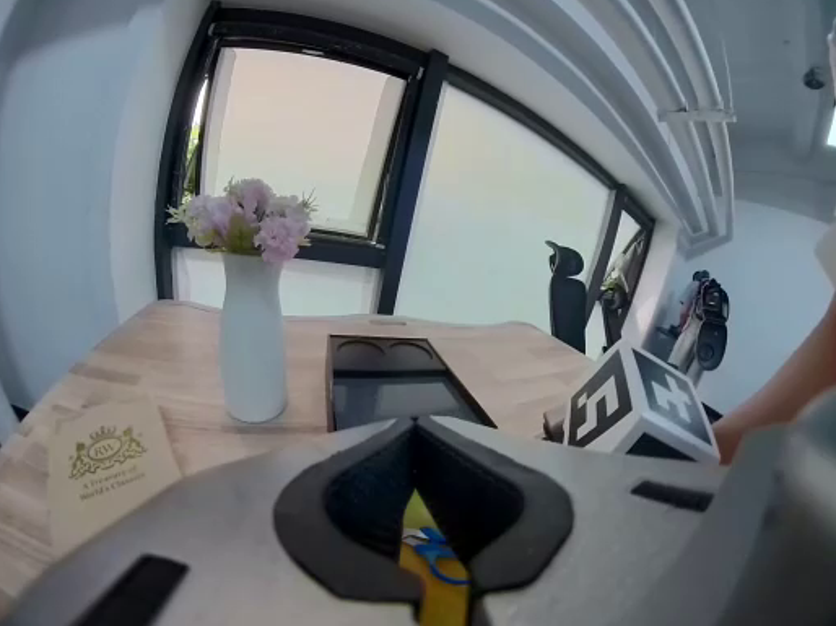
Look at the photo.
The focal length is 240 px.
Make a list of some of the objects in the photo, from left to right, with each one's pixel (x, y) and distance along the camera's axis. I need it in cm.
pink flower bouquet: [248, 218], 20.0 cm
white vase: [252, 368], 27.0 cm
black tray: [370, 379], 36.0 cm
black office chair: [568, 299], 107.5 cm

